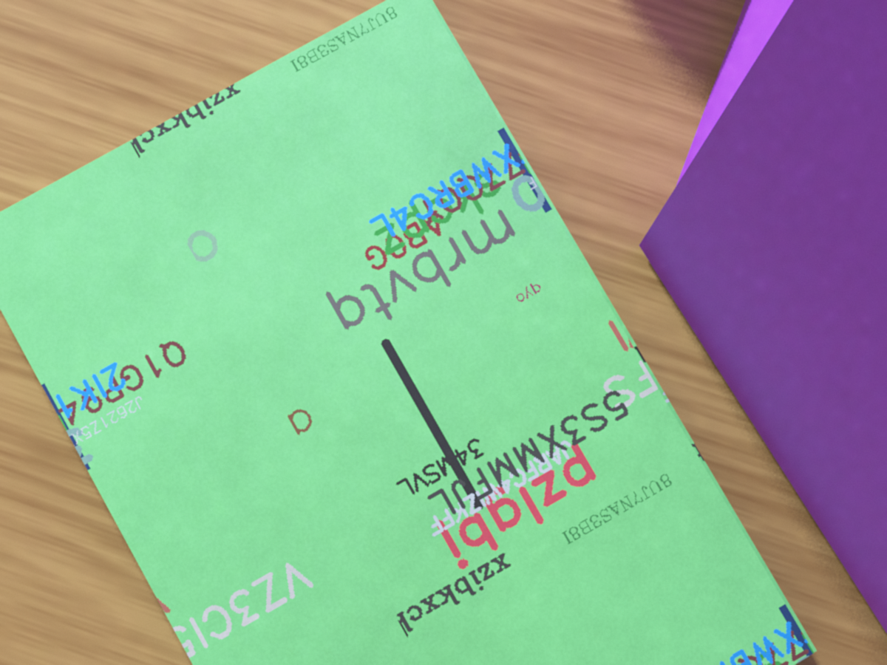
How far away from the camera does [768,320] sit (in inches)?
14.10

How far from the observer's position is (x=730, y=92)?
366mm

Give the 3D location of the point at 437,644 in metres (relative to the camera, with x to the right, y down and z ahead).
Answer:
(-0.002, 0.077, 0.413)

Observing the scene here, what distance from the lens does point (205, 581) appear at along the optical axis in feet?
1.36

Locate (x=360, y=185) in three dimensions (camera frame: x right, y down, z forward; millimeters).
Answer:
(-21, -38, 429)

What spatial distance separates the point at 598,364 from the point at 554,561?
50 mm

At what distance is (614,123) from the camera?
0.44m

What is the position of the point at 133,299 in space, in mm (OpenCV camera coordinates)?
(-79, -8, 425)

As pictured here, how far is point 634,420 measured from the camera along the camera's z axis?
1.381 feet

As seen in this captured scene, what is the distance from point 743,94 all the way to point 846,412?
0.274 feet

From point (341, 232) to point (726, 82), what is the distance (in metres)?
0.10

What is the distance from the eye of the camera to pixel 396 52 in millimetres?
433

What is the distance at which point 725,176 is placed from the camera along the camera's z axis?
32.7 cm

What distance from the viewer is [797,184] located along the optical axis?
29.0 cm

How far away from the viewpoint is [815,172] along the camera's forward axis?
278mm

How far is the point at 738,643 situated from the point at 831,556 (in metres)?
0.04

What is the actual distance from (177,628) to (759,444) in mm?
154

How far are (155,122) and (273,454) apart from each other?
0.312 feet
